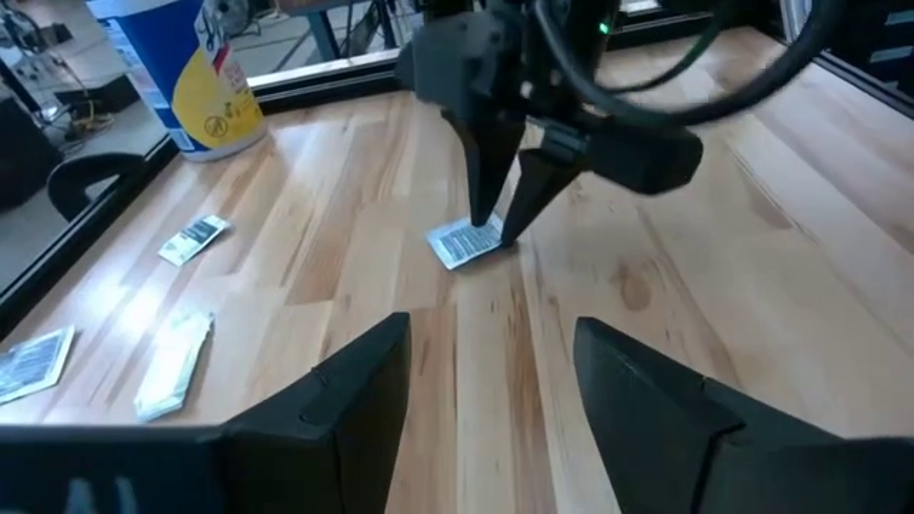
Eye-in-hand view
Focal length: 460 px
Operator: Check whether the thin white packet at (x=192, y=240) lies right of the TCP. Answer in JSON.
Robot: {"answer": false}
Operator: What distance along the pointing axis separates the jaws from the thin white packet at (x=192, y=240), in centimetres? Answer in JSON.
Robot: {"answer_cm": 29.6}
